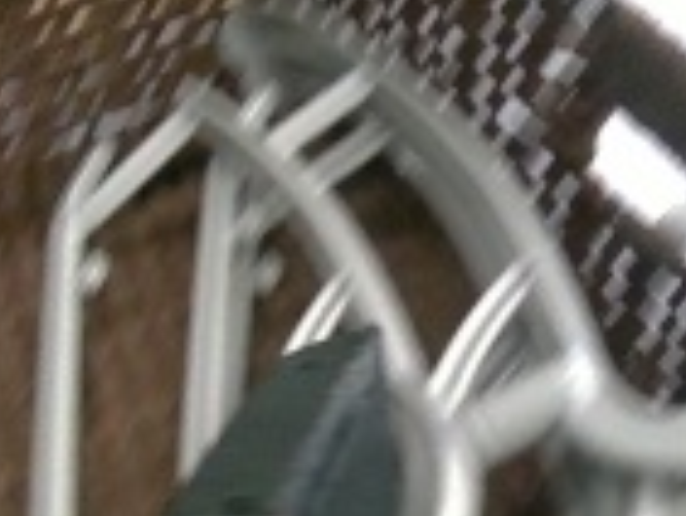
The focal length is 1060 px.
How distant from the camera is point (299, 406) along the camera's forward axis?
88mm

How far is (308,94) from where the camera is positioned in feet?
1.201

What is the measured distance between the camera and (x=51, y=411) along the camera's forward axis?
0.296 m

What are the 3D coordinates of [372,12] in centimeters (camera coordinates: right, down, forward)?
(1.1, -7.4, 33.3)

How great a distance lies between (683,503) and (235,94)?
0.782 feet

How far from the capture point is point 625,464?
0.627 feet

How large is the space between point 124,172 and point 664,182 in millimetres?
182

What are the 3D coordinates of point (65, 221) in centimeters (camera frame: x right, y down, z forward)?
(-8.1, -1.0, 34.6)

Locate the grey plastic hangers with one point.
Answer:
[581, 494]

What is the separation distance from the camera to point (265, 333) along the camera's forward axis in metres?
0.318

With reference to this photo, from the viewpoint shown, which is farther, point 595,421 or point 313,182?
point 313,182

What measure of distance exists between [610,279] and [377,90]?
91 millimetres

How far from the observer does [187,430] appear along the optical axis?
29.2 cm

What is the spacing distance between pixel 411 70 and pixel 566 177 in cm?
6.8

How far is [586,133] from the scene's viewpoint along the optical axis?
0.265 meters

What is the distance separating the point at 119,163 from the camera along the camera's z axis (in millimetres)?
366

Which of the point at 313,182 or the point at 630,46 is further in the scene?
the point at 313,182

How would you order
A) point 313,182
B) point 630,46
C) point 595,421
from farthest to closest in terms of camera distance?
point 313,182, point 630,46, point 595,421
